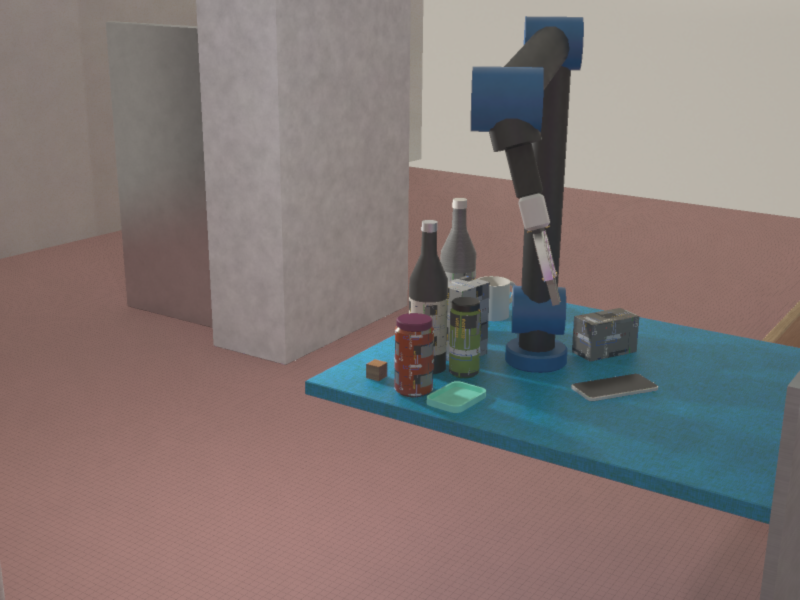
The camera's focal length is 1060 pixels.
Measured in 3D, the distance from the tray at <456, 397> to the spot at pixel <417, 136> is 5.81 m.
In the comparison between the spot at pixel <21, 192> and the tray at <456, 397>, the closer to the camera is the tray at <456, 397>.
The bottle at <431, 292> appears at a camera distance of 2.05 m.
